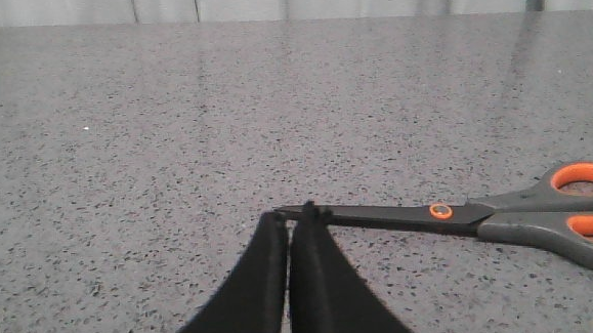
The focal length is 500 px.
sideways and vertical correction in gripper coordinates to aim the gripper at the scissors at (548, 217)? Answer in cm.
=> 12.4 cm to the right, 6.3 cm down.
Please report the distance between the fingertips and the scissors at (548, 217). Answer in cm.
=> 17.7 cm.
